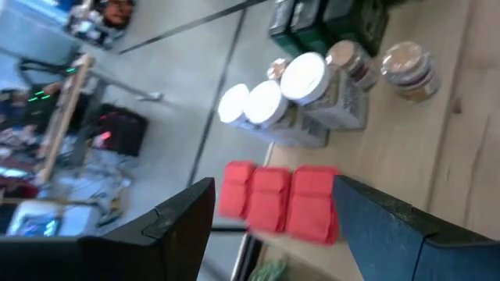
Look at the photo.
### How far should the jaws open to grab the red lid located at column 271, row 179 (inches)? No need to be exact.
It measures about 1 inch.

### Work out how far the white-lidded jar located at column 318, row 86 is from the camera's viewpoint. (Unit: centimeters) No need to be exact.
It's roughly 22 centimeters from the lens.

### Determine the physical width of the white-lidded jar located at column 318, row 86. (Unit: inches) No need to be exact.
Roughly 2 inches.

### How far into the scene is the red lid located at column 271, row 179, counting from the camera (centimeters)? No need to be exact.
The camera is 25 centimeters from the red lid located at column 271, row 179.

